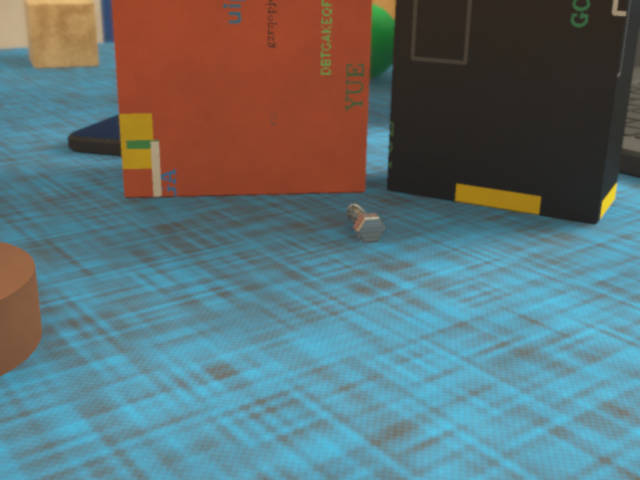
Question: am i right that the block @ [61, 33] is further from camera than the bolt @ [365, 224]
(yes/no)
Answer: Yes

Question: Relative to the camera, is point [80, 155] farther off than point [401, 103]? (yes/no)
Answer: Yes

Question: Estimate the camera's range to point [107, 146]. (in cm) A rough figure will do. Number only.
Answer: 40

Question: Does point [492, 69] appear deeper in the image than point [629, 183]? (yes/no)
Answer: No

Question: Point [124, 126] and point [52, 429]: which is further from the camera?
Answer: point [124, 126]

Question: Give the 3D distance separating the block @ [61, 33] and point [629, 183]. (in cm) A rough figure will do. Number only.
Answer: 47

Question: I'd like to know the distance between the bolt @ [365, 224] and point [401, 103]. (in cm) A rough figure will do. Number only.
Answer: 7

